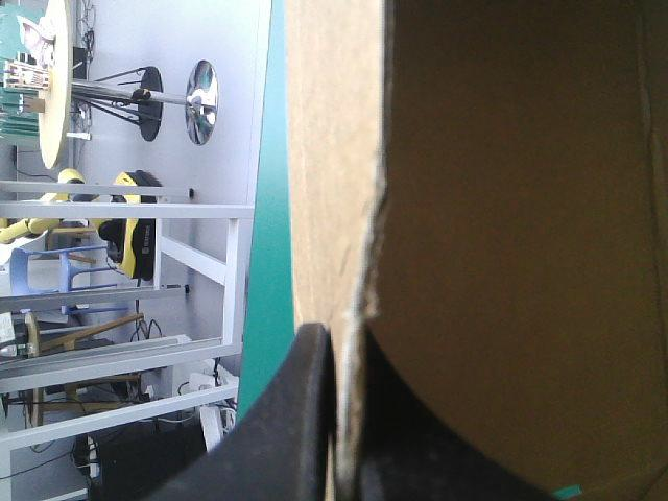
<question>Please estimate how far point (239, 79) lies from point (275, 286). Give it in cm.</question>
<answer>Roughly 217 cm in a straight line.</answer>
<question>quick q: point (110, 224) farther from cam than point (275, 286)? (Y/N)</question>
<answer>Y</answer>
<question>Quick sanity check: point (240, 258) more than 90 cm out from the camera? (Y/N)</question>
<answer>Y</answer>
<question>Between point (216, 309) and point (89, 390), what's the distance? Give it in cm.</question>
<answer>It's about 132 cm.</answer>
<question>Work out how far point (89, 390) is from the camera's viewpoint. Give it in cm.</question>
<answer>Around 335 cm.</answer>
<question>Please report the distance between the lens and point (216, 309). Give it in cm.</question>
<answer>The camera is 269 cm from point (216, 309).</answer>
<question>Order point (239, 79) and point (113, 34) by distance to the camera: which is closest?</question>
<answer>That would be point (239, 79).</answer>
